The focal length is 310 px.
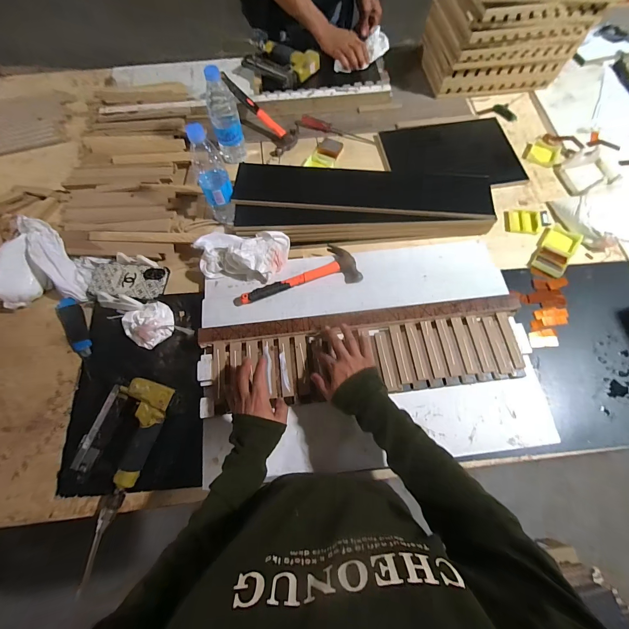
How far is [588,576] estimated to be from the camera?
91.1 centimetres

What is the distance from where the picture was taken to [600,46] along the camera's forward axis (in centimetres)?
94.9

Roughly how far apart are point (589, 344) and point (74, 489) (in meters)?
0.993

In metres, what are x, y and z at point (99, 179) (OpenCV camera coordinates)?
(-0.523, -0.329, 0.755)

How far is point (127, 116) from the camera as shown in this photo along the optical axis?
2.589ft

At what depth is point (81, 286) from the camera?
2.127ft

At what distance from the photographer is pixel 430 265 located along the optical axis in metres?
0.673

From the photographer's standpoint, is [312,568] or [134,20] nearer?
[312,568]

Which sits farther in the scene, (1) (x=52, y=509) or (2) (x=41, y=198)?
(2) (x=41, y=198)

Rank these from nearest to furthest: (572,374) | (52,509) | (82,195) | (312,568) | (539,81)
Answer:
1. (312,568)
2. (52,509)
3. (572,374)
4. (82,195)
5. (539,81)

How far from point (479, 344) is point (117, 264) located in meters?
0.758

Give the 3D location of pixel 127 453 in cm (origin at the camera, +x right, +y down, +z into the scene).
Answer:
(-32.2, 23.9, 53.6)

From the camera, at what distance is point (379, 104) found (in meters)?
0.861

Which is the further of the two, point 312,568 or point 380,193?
point 380,193

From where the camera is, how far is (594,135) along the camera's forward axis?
0.836 m

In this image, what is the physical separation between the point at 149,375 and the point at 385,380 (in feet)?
1.483

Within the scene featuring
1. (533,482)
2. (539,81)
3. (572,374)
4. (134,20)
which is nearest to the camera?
(572,374)

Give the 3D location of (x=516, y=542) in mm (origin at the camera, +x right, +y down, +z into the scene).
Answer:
(200, 225, 307)

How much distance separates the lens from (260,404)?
1.522 feet

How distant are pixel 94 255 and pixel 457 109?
3.335 ft

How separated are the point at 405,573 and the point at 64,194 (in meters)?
0.970

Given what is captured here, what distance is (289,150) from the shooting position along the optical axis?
819 millimetres

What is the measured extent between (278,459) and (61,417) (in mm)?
409
